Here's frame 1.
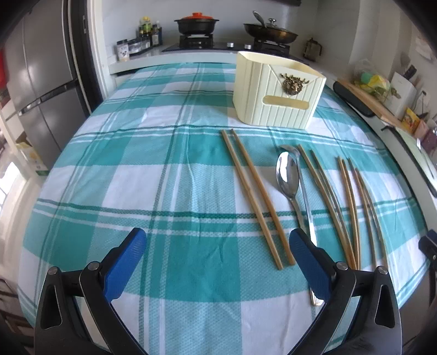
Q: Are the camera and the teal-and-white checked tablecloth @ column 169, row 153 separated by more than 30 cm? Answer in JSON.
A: {"value": false}
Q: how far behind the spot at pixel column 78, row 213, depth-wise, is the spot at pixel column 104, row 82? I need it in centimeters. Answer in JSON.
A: {"value_cm": 39}
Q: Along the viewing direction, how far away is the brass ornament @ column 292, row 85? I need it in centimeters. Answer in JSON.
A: {"value_cm": 24}
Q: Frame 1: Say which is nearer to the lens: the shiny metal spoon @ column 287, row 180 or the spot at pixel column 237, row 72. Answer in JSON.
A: {"value": "shiny metal spoon @ column 287, row 180"}
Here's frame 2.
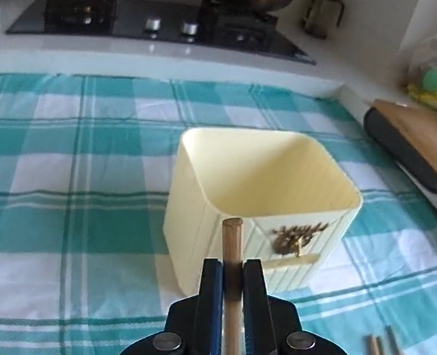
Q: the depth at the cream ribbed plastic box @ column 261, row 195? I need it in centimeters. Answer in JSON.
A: {"value_cm": 42}
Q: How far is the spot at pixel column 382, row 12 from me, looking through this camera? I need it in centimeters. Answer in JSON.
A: {"value_cm": 95}
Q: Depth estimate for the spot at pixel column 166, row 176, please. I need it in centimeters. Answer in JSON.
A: {"value_cm": 48}
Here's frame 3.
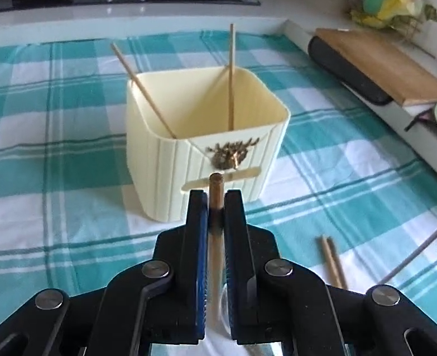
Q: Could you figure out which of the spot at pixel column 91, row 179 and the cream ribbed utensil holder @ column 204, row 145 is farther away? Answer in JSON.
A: {"value": "spot at pixel column 91, row 179"}
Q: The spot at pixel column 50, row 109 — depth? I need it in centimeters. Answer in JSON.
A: {"value_cm": 49}
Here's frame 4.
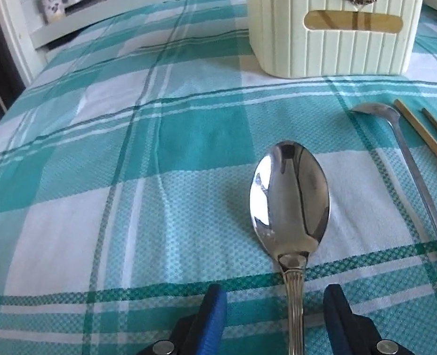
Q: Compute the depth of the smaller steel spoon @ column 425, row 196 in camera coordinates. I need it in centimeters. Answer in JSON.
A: {"value_cm": 14}
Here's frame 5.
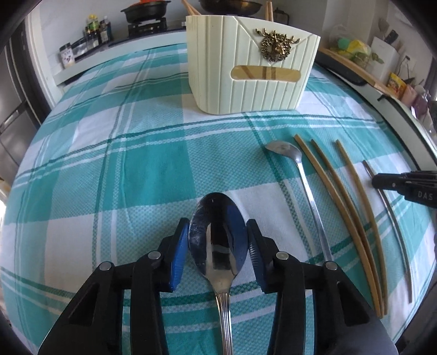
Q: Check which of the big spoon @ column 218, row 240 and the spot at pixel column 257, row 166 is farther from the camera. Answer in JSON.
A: {"value": "spot at pixel column 257, row 166"}
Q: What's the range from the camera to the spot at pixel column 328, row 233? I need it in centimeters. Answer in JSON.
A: {"value_cm": 12}
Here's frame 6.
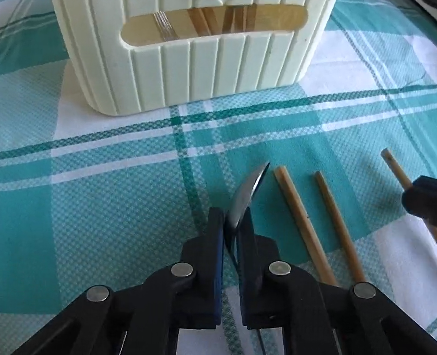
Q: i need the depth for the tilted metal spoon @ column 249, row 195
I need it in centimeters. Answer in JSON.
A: {"value_cm": 12}
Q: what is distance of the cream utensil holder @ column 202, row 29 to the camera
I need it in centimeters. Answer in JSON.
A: {"value_cm": 12}
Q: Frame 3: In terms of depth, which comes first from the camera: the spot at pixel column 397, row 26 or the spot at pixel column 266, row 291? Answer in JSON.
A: {"value": "spot at pixel column 266, row 291"}
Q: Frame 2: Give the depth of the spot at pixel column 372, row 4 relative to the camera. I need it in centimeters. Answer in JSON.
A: {"value_cm": 98}
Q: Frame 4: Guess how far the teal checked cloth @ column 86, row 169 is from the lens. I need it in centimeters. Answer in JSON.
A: {"value_cm": 21}
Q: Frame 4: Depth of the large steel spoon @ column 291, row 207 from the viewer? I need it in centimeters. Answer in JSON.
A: {"value_cm": 14}
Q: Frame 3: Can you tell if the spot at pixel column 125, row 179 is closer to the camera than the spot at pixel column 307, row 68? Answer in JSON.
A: {"value": true}
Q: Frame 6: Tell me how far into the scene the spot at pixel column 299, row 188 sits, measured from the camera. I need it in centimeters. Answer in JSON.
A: {"value_cm": 14}
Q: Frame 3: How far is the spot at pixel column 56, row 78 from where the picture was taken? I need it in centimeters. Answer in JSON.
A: {"value_cm": 55}
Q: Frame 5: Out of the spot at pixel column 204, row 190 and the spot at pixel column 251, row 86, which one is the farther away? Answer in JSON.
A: {"value": "spot at pixel column 251, row 86"}
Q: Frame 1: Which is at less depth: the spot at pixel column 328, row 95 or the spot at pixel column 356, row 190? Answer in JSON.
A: {"value": "spot at pixel column 356, row 190"}
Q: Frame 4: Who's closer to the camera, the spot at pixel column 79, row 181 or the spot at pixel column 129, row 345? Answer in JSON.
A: {"value": "spot at pixel column 129, row 345"}
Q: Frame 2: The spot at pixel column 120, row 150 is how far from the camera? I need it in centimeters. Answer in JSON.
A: {"value_cm": 50}
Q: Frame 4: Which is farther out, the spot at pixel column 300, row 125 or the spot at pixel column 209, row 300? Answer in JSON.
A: {"value": "spot at pixel column 300, row 125"}
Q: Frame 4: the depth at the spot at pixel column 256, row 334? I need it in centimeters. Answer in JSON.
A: {"value_cm": 11}
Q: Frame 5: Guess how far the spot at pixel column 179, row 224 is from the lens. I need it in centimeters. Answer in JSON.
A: {"value_cm": 11}
